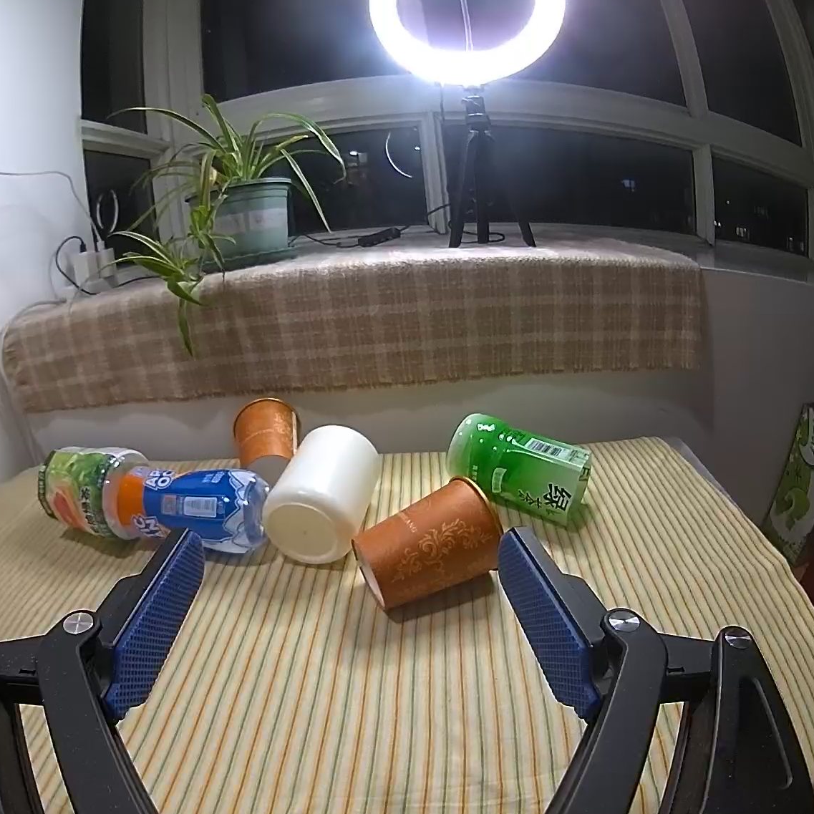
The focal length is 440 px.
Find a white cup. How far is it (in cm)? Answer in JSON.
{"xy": [317, 504], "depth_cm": 29.6}
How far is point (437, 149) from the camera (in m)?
1.014
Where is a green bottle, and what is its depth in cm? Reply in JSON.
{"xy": [536, 475], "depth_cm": 32.3}
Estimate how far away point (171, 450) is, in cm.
54.2
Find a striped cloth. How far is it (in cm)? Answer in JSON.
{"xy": [306, 724], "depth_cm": 20.1}
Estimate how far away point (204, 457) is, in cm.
54.0
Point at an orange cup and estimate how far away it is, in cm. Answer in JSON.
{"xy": [440, 543], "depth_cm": 26.0}
